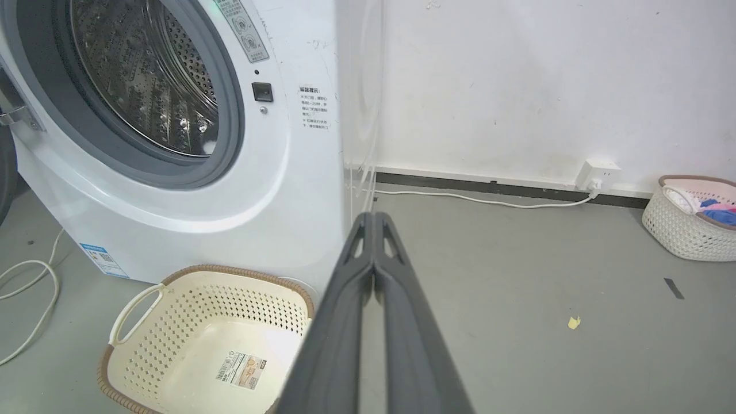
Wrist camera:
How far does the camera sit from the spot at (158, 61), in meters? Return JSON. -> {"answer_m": 0.541}
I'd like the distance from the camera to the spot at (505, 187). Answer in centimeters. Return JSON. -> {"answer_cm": 92.0}
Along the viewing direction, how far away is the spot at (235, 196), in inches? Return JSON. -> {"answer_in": 17.6}
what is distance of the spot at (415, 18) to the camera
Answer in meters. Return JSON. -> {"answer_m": 0.688}
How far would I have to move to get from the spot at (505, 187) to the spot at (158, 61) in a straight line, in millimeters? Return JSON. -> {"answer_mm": 970}
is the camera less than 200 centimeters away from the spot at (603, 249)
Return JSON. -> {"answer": true}
